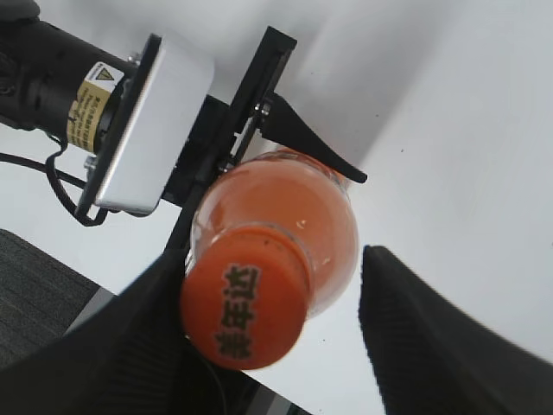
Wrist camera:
The spot at (157, 49) is at a depth of 16.4 centimeters.
The spot at (431, 331) is at a depth of 7.7 centimeters.
The spot at (448, 146) is at a depth of 31.4 centimeters.
The spot at (348, 348) is at a depth of 34.8 centimeters.
The spot at (258, 272) is at a depth of 9.7 centimeters.
The spot at (378, 179) is at a depth of 32.4 centimeters.
The spot at (275, 284) is at a depth of 9.6 centimeters.
A string stretched from the spot at (448, 146) to the spot at (275, 284) would measure 25.7 centimeters.
